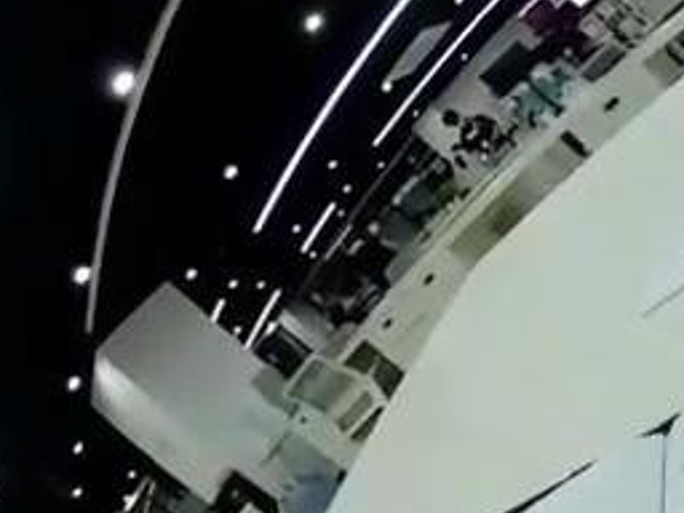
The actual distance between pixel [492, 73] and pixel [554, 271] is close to 17.7 feet.
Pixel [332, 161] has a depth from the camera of 19.4 feet.
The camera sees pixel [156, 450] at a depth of 14.8 feet.
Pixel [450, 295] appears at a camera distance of 8.3 feet.
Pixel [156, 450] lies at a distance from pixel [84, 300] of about 4.6 feet.
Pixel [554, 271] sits 1.6 feet from the camera.
